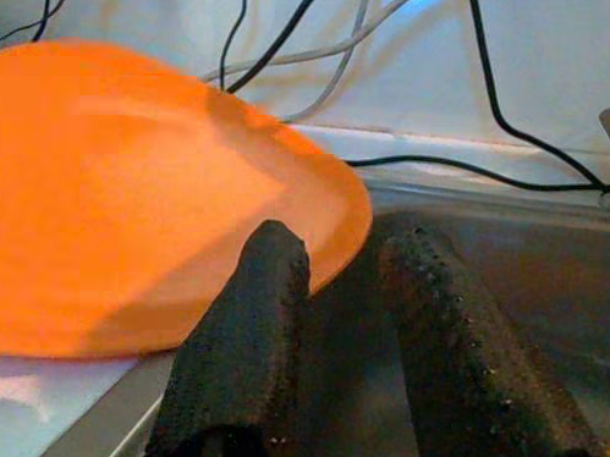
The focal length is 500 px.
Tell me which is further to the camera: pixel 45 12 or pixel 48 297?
pixel 45 12

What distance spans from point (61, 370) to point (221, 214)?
0.110 meters

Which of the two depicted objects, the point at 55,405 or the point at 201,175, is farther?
the point at 201,175

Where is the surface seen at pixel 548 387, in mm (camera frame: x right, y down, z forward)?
(30, 20, 61)

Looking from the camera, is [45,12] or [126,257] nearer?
[126,257]

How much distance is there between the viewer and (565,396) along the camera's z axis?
2.41 inches

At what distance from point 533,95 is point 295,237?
16.86 inches

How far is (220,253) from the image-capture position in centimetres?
23.3

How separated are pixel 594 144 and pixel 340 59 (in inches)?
9.98

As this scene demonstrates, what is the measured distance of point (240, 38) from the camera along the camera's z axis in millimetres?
491

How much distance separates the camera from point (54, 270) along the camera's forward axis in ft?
0.639

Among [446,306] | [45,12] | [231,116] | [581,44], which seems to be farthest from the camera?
[45,12]

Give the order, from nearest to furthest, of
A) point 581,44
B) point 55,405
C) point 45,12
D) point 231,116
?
1. point 55,405
2. point 231,116
3. point 581,44
4. point 45,12

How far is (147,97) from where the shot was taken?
30.0 cm

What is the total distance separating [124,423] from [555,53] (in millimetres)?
450

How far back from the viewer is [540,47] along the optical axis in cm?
43.0

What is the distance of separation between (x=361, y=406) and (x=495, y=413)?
0.337m

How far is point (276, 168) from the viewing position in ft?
1.001

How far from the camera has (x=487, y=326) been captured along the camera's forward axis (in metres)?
0.068

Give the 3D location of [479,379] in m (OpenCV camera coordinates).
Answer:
(0.022, 0.019, 0.063)

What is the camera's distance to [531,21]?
424 millimetres

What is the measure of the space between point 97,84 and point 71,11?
328mm

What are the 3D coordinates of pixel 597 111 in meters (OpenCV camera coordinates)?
(0.268, -0.107, 0.438)
